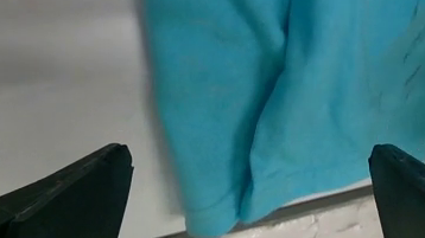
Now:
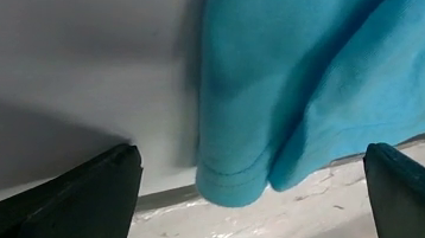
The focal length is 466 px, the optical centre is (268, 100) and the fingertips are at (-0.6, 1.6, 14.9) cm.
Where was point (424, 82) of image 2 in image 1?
[347, 128]
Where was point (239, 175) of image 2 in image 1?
[208, 210]
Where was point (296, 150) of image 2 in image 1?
[251, 189]
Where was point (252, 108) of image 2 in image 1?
[206, 159]
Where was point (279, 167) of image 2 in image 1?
[243, 205]
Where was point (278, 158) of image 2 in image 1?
[242, 198]
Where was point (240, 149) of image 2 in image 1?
[204, 188]
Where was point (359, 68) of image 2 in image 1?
[277, 120]
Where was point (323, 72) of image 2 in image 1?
[255, 129]
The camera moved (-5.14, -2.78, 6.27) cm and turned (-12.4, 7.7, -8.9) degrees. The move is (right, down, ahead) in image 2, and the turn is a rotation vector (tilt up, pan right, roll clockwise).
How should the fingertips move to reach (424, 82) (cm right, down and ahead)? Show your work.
Match in image 1: (347, 128)
Lens distortion: small
Corrected for the turn = (347, 128) rotated by (12.4, -7.7, 8.9) degrees = (287, 34)
Shift in x = 287 - 424 = -137 px
Pixels from centre = 287 - 268 = 19 px
Depth = (focal length · move right - pixels from centre · move ahead) / shift = (466 · (-5.14) - 19 · 6.27) / (-137) = (-2395.24 - 119.13) / (-137) = -2514.37 / (-137) = 18.4 cm
Right of the camera = (x - centre x) · depth / focal length = (424 - 268) · 18.4 / 466 = 6.2 cm
Down from the camera = (y - centre y) · depth / focal length = (82 - 100) · 18.4 / 466 = -0.7 cm
From the fingertips = (right, down, depth) - fingertips = (6.2, -0.7, 18.4) - (-0.6, 1.6, 14.9) = (6.8, -2.3, 3.5) cm
Between the fingers? no
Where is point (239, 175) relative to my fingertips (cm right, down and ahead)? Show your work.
Match in image 1: (208, 210)
Lens distortion: small
Corrected for the turn = (208, 210) rotated by (12.4, -7.7, 8.9) degrees = (136, 94)
Shift in x = 136 - 239 = -103 px
Pixels from centre = 136 - 268 = -132 px
Depth = (focal length · move right - pixels from centre · move ahead) / shift = (466 · (-5.14) - (-132) · 6.27) / (-103) = (-2395.24 - (-827.64)) / (-103) = -1567.6 / (-103) = 15.2 cm
Right of the camera = (x - centre x) · depth / focal length = (239 - 268) · 15.2 / 466 = -0.9 cm
Down from the camera = (y - centre y) · depth / focal length = (175 - 100) · 15.2 / 466 = 2.4 cm
From the fingertips = (right, down, depth) - fingertips = (-0.9, 2.4, 15.2) - (-0.6, 1.6, 14.9) = (-0.3, 0.8, 0.3) cm
Between the fingers? yes
